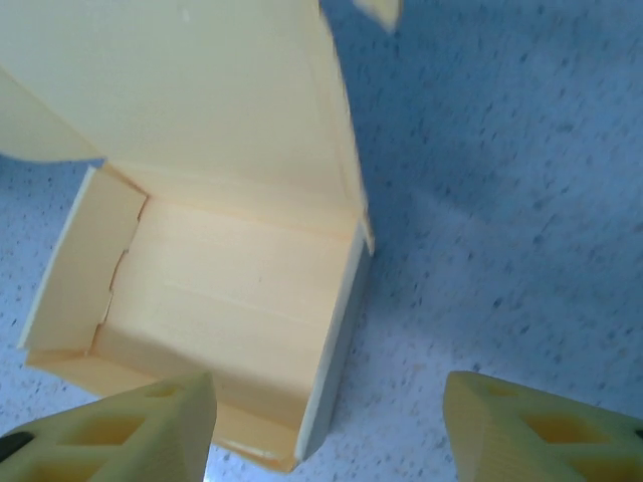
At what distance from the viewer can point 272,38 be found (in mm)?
97

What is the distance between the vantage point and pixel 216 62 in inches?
4.41

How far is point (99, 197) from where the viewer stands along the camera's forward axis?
21.4 cm

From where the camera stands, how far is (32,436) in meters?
0.06

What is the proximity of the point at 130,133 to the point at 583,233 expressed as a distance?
211mm

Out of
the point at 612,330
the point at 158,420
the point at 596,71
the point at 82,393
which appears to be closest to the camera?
the point at 158,420

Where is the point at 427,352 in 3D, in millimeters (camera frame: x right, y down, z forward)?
(50, 51, 187)

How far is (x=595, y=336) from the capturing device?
6.78 inches

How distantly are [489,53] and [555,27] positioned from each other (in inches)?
1.42

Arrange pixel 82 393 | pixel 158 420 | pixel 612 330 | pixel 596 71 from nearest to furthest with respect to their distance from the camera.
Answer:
pixel 158 420, pixel 612 330, pixel 596 71, pixel 82 393

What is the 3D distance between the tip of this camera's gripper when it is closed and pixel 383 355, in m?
0.10

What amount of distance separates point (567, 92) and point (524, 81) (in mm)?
21

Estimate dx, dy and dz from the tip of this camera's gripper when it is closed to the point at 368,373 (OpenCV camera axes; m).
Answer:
(0.021, 0.028, 0.098)

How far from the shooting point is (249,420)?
194 millimetres

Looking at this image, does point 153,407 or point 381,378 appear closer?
point 153,407

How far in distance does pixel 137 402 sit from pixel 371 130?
187 mm

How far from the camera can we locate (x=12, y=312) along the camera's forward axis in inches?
9.84

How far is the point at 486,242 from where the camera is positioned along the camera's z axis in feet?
0.63

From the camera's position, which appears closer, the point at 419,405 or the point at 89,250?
the point at 419,405

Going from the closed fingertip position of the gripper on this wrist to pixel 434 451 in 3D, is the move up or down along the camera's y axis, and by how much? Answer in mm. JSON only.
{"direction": "down", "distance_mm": 58}

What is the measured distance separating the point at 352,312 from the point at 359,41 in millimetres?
168

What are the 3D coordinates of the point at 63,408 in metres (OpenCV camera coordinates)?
(-0.149, 0.094, 0.224)

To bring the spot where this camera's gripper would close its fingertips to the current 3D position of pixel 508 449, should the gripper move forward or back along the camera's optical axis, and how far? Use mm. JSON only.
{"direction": "back", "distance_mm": 30}

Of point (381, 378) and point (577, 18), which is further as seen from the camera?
point (577, 18)

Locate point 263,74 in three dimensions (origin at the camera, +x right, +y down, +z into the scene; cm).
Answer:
(-1.7, -4.8, 11.1)

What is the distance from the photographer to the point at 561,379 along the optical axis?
171mm

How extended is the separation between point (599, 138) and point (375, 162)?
111 millimetres
